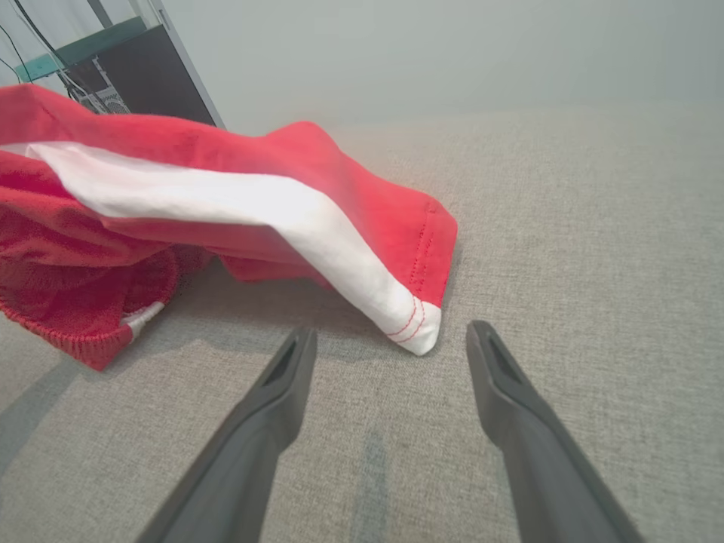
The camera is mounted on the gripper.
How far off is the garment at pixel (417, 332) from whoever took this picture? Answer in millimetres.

roughly 143 millimetres

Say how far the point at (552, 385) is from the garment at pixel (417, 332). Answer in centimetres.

roughly 5.2 centimetres

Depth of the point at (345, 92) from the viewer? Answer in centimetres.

roughly 69.7 centimetres

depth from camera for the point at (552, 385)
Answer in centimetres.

roughly 12.3 centimetres

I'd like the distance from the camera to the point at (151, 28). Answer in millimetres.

roughly 1472 millimetres

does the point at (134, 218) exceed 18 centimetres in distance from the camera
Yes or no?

no

